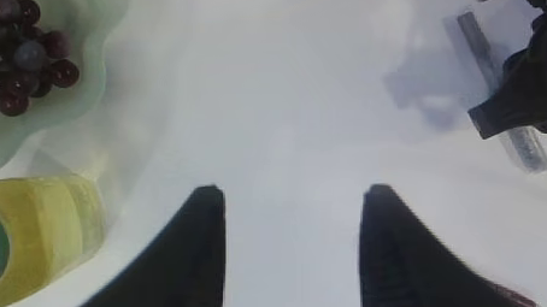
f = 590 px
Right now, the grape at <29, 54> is 29 cm from the gripper tips.
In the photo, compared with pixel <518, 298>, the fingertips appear higher.
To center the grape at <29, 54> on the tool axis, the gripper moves 16 cm left and 5 cm down.
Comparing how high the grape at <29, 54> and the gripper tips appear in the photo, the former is higher.
